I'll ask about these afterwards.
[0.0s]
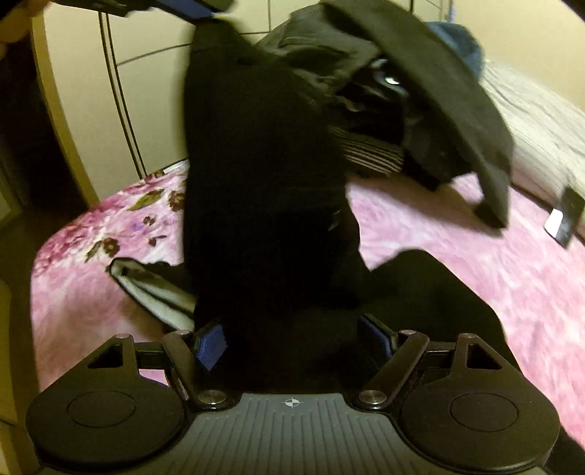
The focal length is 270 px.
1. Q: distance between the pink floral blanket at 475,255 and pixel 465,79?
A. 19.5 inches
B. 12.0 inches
B.
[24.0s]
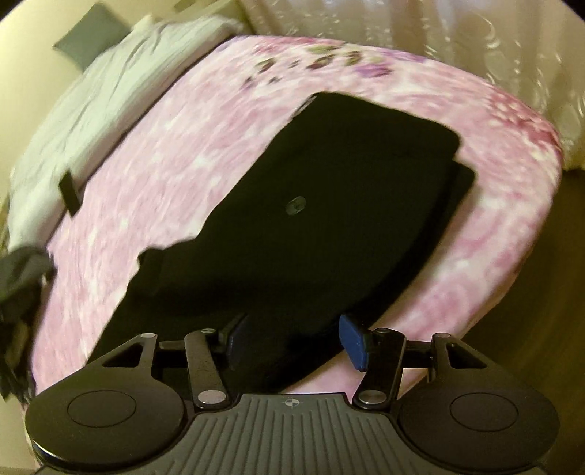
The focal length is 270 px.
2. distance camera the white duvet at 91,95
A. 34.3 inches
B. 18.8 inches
A.
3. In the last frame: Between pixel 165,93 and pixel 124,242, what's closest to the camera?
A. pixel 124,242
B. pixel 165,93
A.
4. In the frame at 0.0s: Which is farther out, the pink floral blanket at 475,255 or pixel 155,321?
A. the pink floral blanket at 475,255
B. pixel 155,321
A.
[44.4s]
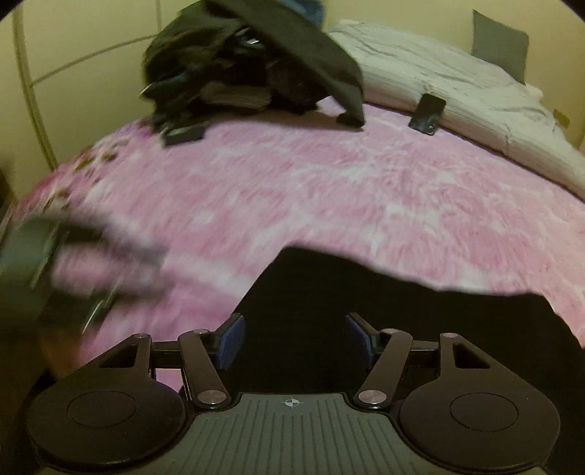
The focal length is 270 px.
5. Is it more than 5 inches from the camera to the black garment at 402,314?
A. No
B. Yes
B.
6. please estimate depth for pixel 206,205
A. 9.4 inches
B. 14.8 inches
B.
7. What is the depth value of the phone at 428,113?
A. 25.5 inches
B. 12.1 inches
A.
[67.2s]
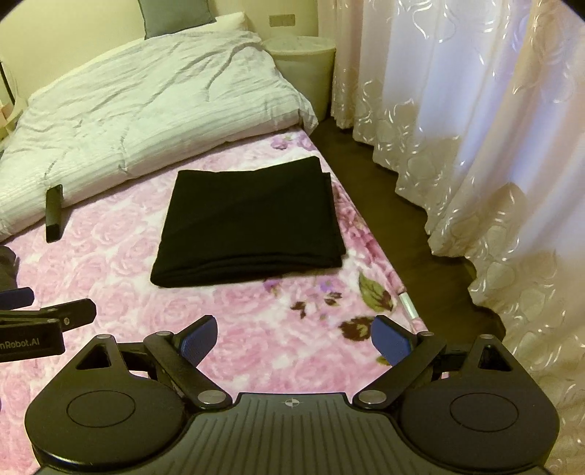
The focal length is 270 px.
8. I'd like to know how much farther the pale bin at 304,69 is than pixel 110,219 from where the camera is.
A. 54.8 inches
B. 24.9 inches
B.
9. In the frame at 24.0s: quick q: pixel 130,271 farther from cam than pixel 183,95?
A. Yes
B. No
B.
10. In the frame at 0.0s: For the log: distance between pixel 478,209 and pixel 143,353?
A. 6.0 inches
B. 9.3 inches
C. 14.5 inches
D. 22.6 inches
D.
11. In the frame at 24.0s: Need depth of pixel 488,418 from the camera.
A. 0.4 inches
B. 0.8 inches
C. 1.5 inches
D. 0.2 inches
C.
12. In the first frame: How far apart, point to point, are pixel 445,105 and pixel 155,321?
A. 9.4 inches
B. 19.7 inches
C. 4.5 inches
B.
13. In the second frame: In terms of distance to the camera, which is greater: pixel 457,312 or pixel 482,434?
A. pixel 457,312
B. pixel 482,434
A.
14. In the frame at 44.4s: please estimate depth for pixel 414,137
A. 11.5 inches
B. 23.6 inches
B.
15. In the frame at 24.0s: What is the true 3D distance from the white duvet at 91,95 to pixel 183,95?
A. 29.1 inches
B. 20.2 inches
A.
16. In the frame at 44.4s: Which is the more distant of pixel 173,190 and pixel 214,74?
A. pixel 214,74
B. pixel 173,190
A.
